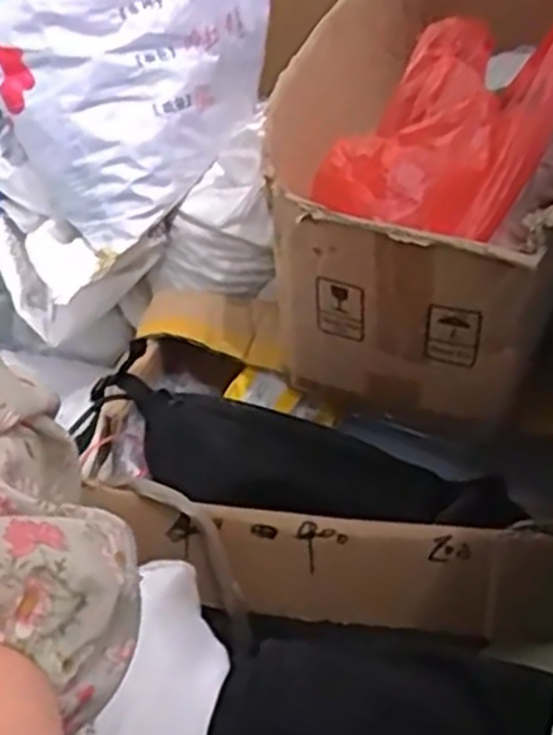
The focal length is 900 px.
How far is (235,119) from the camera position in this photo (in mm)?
1014

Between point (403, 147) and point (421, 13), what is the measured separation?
34.3 centimetres

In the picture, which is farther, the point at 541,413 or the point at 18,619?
the point at 541,413

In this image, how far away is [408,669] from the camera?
41.8 cm

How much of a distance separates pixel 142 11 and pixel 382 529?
572 millimetres

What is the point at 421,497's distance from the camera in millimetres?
779

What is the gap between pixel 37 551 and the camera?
25.3cm

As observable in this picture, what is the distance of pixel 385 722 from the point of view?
370 mm

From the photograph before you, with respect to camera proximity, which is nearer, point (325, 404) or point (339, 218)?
point (339, 218)

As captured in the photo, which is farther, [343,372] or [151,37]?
[151,37]

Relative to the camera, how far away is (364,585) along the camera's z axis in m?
0.71

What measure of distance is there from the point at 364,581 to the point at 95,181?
0.49 meters

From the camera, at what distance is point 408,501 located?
2.547ft

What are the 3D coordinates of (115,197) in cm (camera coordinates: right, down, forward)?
(-16.8, -17.7, 92.4)

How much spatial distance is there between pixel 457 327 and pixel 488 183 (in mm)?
144

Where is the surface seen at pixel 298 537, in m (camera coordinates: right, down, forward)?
(0.017, 0.136, 0.719)

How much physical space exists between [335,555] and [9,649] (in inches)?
19.23

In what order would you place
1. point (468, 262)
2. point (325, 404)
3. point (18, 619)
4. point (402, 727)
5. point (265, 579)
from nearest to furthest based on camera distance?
point (18, 619), point (402, 727), point (468, 262), point (265, 579), point (325, 404)

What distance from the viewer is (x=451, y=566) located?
27.47 inches

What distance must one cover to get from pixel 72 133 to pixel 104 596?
0.73 metres

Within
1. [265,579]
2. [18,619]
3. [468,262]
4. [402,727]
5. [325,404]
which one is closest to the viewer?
[18,619]

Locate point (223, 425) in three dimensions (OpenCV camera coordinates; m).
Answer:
(-0.046, 0.051, 0.783)

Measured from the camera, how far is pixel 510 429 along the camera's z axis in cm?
81.6
